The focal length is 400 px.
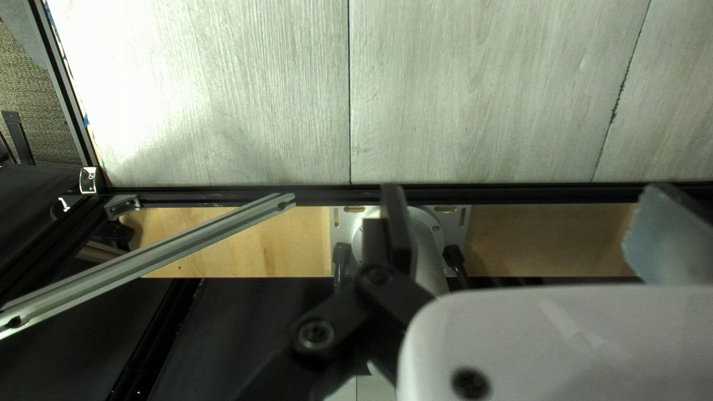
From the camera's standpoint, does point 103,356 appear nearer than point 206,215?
No

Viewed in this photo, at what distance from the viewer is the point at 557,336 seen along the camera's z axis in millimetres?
73

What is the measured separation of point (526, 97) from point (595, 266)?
0.961 ft

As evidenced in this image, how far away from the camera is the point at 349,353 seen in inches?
4.07

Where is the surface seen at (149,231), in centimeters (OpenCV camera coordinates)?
(-27.5, 4.5, 54.3)

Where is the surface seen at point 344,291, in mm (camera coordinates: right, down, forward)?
(-2, 26, 111)

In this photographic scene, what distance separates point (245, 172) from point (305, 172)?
75 mm

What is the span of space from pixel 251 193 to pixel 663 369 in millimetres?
474

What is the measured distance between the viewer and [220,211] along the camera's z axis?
0.514 m

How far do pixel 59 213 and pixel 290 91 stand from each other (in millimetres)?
328

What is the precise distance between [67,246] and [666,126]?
0.684m

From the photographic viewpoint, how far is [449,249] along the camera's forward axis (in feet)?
1.817

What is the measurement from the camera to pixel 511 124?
469mm

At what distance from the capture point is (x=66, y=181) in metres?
1.295

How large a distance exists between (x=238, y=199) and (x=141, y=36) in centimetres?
20.6

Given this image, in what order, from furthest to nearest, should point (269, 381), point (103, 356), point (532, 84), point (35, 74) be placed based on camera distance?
point (35, 74)
point (103, 356)
point (532, 84)
point (269, 381)

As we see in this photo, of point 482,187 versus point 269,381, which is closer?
point 269,381

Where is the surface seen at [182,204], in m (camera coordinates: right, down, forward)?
(-0.212, 0.008, 0.501)

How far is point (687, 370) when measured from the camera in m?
0.068

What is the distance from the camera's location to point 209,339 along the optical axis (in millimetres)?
805

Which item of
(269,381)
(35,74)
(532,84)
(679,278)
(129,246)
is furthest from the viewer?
(35,74)

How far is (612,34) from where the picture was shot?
0.419 metres

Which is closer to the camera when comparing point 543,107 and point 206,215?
point 543,107
